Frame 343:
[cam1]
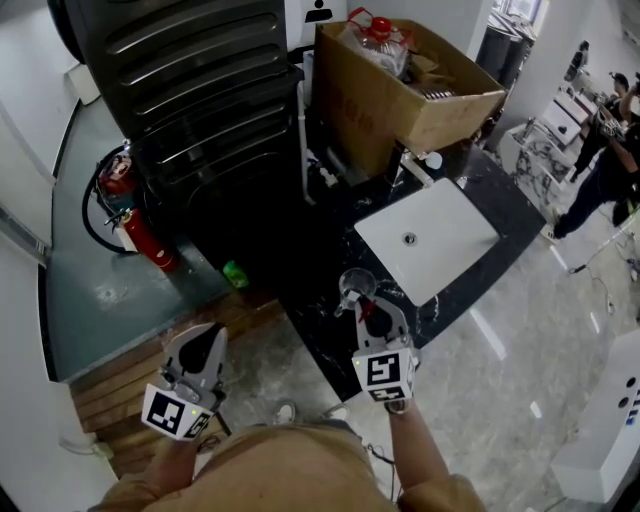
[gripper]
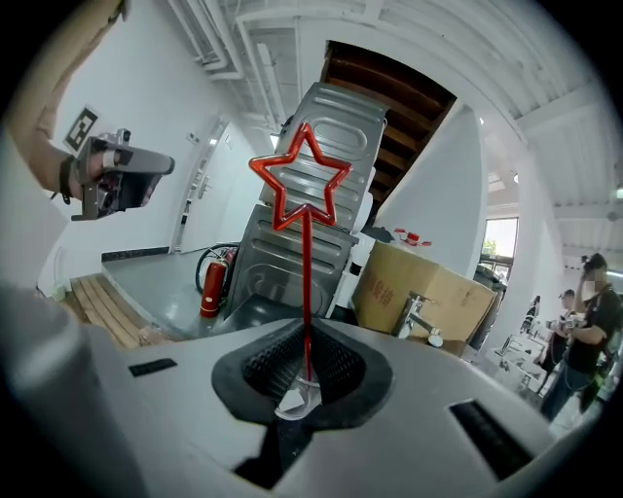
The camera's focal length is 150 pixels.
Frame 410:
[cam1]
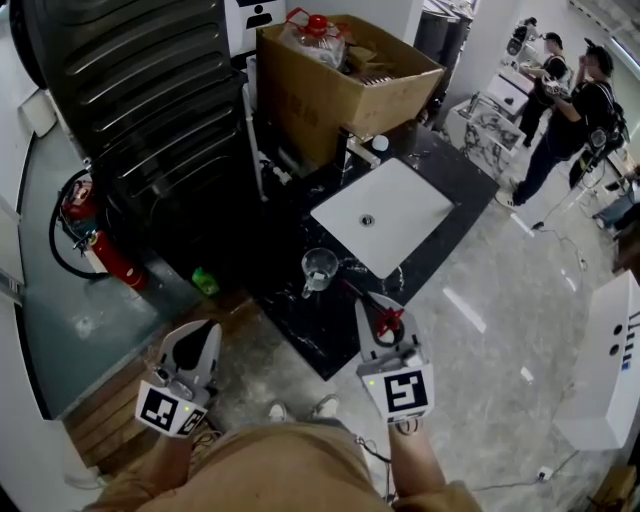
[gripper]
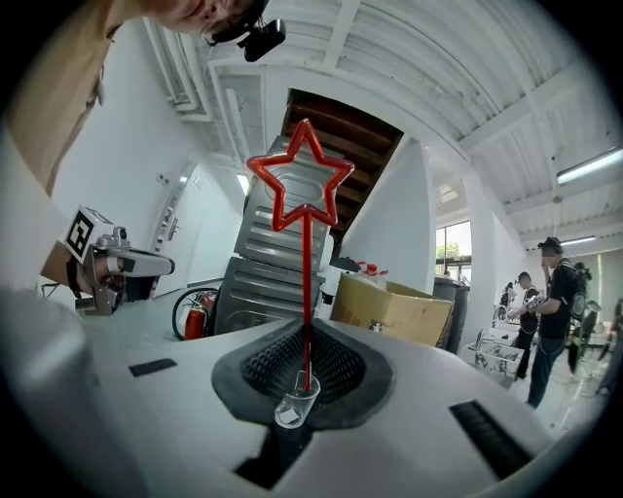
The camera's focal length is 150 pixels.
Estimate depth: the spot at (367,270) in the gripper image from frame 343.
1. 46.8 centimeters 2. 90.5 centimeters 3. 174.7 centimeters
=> 2
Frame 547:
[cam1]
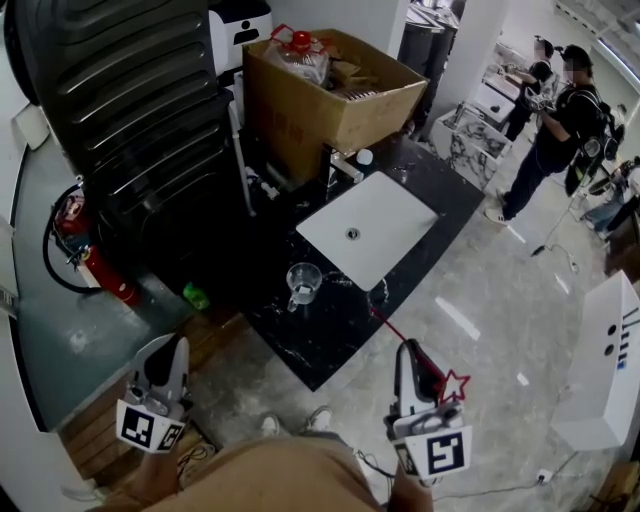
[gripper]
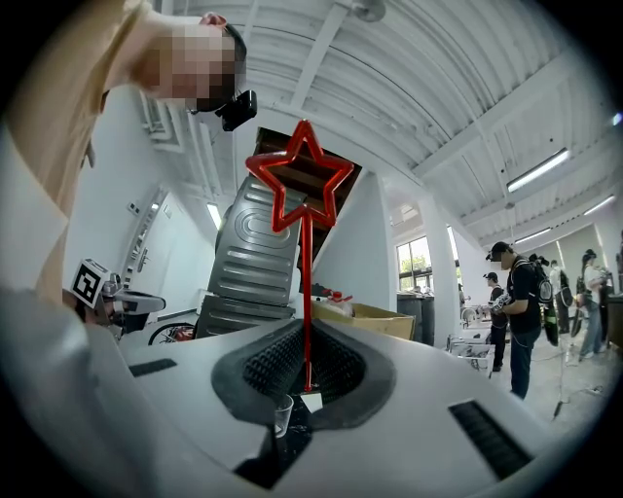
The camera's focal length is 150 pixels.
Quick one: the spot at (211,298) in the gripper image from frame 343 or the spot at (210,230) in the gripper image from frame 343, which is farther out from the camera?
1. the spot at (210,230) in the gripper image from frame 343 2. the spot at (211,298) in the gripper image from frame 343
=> 1
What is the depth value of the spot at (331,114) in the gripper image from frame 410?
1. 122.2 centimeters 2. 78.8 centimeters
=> 1
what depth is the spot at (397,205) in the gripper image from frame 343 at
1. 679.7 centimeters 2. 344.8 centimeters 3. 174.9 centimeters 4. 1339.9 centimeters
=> 3
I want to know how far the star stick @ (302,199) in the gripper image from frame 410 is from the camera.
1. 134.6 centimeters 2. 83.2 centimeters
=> 2
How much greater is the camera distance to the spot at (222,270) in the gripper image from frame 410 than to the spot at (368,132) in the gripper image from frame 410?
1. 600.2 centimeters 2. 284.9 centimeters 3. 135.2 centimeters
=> 2
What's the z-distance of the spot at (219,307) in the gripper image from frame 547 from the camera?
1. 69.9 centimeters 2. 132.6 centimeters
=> 1
